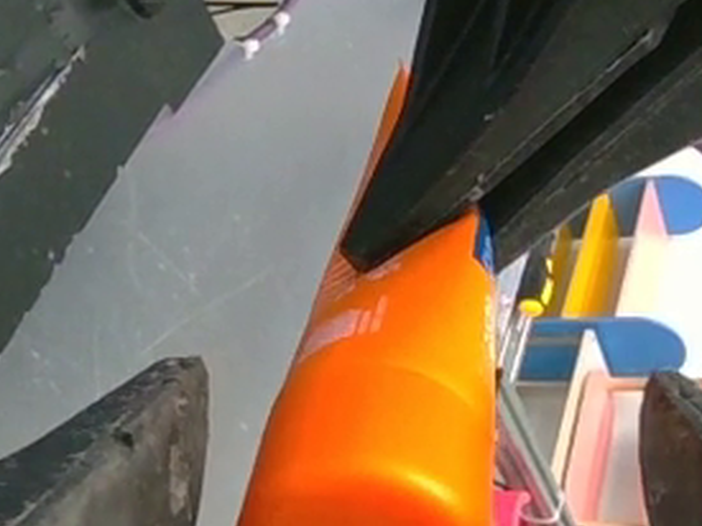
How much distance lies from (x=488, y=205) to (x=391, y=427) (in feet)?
0.230

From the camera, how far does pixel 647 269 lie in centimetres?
295.0

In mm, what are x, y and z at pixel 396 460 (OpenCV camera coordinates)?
(5, 20, 115)

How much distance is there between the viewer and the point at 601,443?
250.3 centimetres

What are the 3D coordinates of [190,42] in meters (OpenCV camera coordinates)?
(-0.082, -0.115, 0.581)

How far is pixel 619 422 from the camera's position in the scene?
251.0 centimetres

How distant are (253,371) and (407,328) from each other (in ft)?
1.610

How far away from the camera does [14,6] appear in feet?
1.580

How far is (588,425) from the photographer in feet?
8.320

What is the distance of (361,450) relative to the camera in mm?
116

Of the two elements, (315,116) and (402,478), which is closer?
(402,478)

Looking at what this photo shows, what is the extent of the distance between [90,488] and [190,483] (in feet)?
0.118

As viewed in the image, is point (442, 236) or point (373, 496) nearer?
point (373, 496)

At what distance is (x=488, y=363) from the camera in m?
0.142

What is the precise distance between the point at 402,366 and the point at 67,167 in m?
0.397

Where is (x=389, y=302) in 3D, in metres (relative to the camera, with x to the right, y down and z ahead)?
(0.005, 0.005, 0.148)

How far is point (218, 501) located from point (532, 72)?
0.465 m

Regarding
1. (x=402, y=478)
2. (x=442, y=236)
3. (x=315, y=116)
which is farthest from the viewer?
(x=315, y=116)

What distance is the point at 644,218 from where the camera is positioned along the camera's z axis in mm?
3018

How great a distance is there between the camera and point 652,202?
302.0cm

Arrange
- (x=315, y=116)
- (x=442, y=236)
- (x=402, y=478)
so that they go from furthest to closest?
1. (x=315, y=116)
2. (x=442, y=236)
3. (x=402, y=478)

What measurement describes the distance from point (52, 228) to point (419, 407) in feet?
1.289
